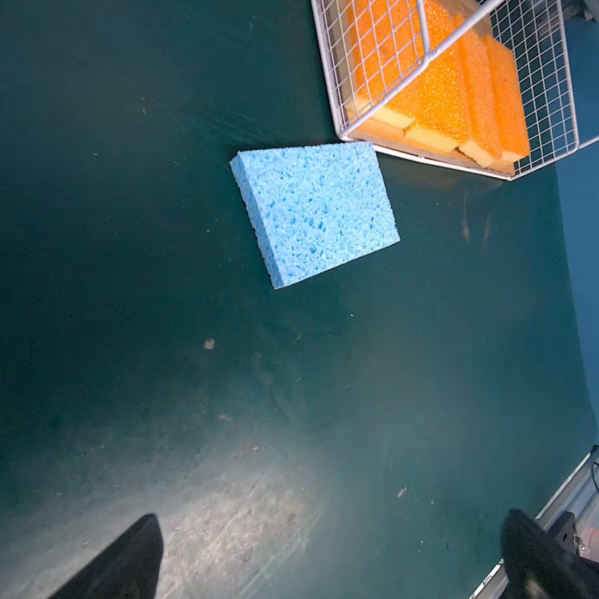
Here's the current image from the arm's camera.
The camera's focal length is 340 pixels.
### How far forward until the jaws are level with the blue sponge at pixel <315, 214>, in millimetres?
162 mm

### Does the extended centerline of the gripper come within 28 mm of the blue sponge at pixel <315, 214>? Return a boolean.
false

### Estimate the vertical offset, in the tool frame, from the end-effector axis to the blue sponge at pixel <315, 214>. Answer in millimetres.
52 mm up

